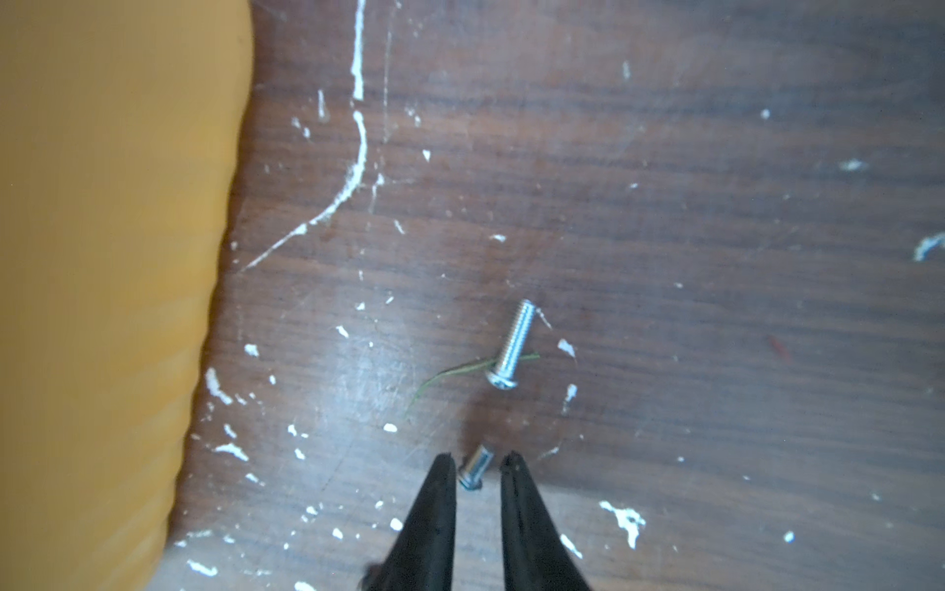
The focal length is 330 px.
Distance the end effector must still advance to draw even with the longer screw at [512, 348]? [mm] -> approximately 13 millimetres
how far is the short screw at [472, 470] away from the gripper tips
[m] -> approximately 0.008 metres
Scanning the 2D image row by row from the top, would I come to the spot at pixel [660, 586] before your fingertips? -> no
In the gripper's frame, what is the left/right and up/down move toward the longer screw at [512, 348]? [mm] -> right: 10 millimetres; up: 34 millimetres
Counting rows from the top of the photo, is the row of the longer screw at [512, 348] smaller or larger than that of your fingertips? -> smaller
